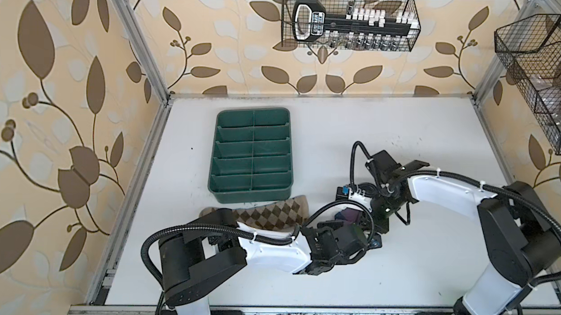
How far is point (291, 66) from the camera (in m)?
1.152
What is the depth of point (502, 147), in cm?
114.5
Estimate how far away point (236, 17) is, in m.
1.011
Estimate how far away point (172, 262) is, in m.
0.465
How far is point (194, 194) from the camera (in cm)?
97.5
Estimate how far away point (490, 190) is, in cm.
53.2
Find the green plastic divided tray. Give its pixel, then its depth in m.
(251, 160), 0.972 m
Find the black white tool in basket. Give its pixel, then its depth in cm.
(369, 28), 84.2 cm
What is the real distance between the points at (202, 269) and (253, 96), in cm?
85.6
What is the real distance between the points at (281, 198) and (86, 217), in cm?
50.6
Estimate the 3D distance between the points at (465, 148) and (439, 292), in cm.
47.3
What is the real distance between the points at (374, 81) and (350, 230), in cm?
69.1
